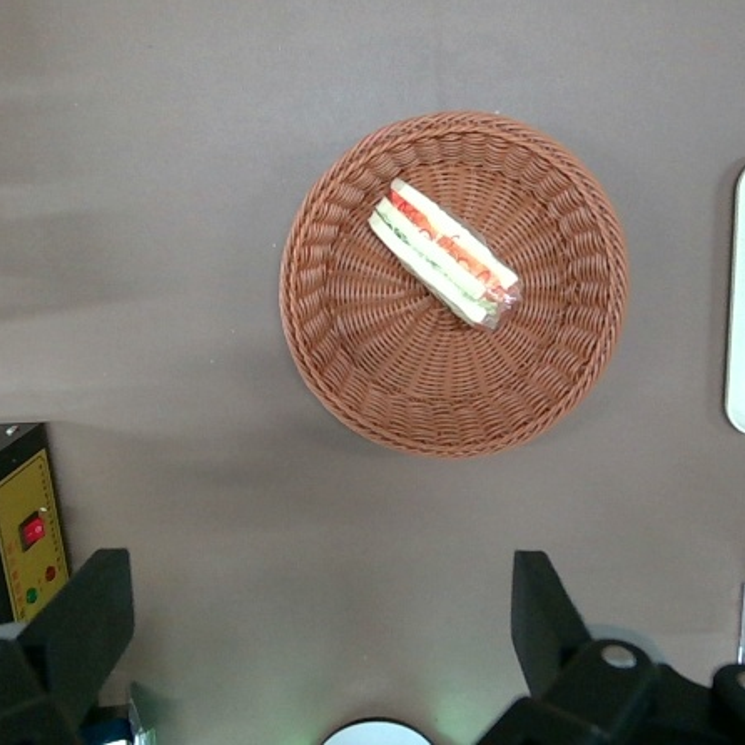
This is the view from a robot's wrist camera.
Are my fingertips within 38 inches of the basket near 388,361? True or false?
True.
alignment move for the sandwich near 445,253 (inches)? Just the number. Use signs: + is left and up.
[-2.7, 2.8]
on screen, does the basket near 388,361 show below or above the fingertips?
Above.
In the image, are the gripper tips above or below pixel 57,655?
Above.
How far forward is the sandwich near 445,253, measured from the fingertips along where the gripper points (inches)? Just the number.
13.7
